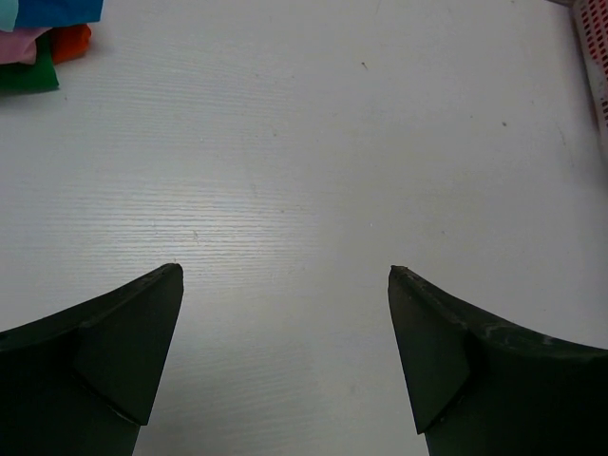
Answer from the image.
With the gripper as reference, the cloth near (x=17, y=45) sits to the left.
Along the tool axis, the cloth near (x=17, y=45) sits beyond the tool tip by 169 millimeters.
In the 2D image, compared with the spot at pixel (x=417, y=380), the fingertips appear higher.
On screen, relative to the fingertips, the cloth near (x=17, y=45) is higher.
